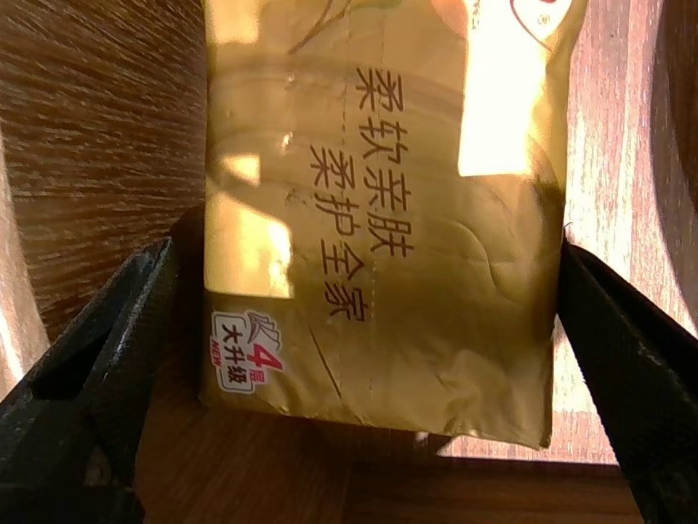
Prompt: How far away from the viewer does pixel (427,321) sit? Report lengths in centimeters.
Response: Approx. 10.2 centimeters

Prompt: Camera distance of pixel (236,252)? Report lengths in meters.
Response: Approx. 0.105 meters

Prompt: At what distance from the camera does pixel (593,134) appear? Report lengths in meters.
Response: Approx. 0.162 meters

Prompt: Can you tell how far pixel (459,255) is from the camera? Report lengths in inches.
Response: Approx. 3.9 inches

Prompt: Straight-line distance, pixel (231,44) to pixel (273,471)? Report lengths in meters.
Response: Approx. 0.129 meters

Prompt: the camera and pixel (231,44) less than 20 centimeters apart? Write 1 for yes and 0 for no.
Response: 1

